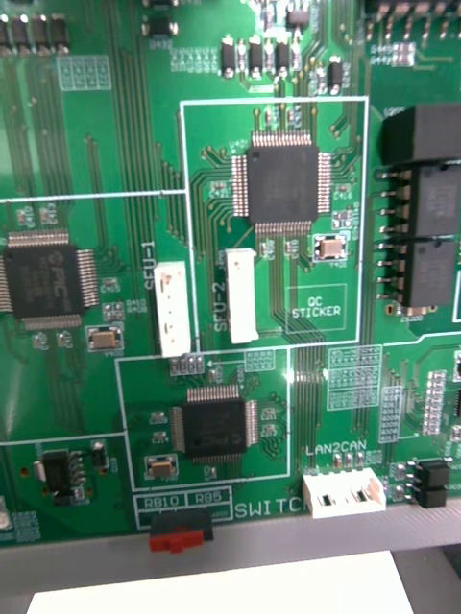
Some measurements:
Say the depth of the board at 279,192. Use centimetres. Number only. Answer: 5
What's the straight distance from the spot at pixel 435,443 over to the board at 279,192 (centimetres)? Number only. Answer: 5
Where along the depth axis is the spot at pixel 435,443, counting from the camera (centimetres)? Number only. Answer: 6
Need depth of the spot at pixel 401,454 from the camera. Use centimetres. Number only. Answer: 6
From the spot at pixel 214,332, how far is the spot at pixel 424,480 (centimetres)? Number only. Answer: 5
camera to the spot at pixel 424,480 distance pls
Use centimetres. Number only. Answer: 7
the camera and the spot at pixel 124,529 more than 15 cm apart? Answer: no
What is the distance between the spot at pixel 401,454 and the spot at pixel 124,529, measured point to point (centimetres)? Number only. Answer: 5
